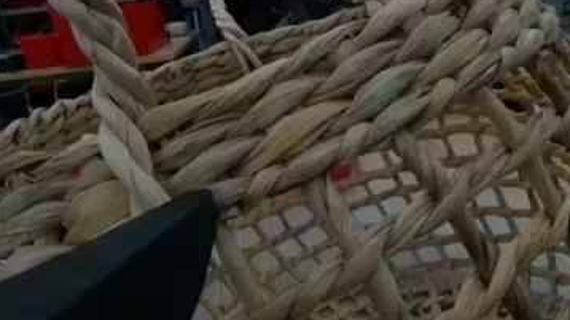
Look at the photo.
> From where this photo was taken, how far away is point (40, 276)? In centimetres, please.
7.3
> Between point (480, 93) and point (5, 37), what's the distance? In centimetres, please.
519.7
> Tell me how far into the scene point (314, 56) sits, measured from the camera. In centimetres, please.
11.8
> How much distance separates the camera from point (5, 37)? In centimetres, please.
462.5
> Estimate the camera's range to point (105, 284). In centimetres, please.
7.3
